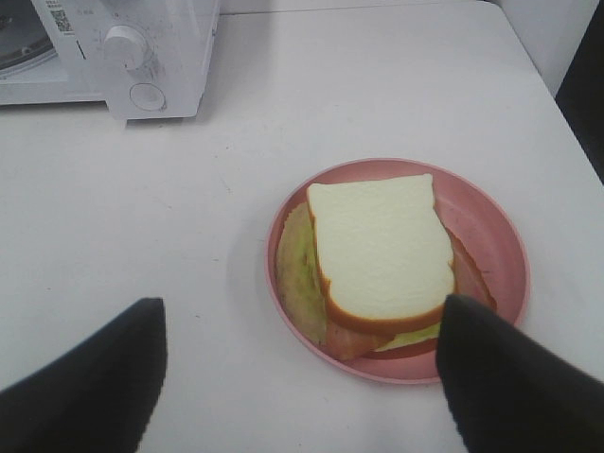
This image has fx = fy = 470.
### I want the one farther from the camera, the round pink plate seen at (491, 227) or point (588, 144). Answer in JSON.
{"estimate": "point (588, 144)"}

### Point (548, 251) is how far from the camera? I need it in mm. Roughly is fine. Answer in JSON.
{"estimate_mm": 420}

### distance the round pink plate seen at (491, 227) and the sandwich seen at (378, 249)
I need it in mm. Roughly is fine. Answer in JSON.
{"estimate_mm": 119}

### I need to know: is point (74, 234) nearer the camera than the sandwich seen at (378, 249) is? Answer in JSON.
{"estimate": false}

